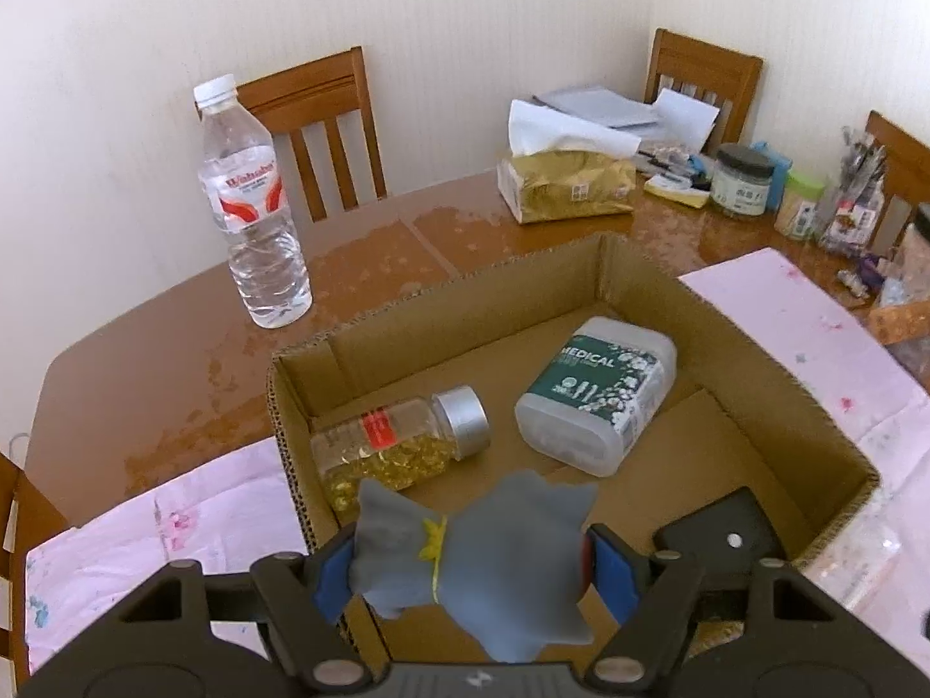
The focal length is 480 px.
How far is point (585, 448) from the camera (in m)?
0.243
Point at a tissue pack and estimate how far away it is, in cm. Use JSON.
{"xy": [567, 184], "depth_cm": 43.5}
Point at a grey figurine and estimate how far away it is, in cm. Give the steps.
Position in the image: (478, 565)
Edges: (352, 563), (587, 568)
Size in pixels = sqrt((587 - 352)^2 + (568 - 563)^2) = 235 px
Real size ≈ 6.4 cm
Distance from the camera = focal length * real size / size in pixels = 480 * 6.4 / 235 = 13.1 cm
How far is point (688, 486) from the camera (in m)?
0.252
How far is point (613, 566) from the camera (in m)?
0.111
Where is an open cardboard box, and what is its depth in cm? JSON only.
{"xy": [793, 390], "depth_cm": 21.9}
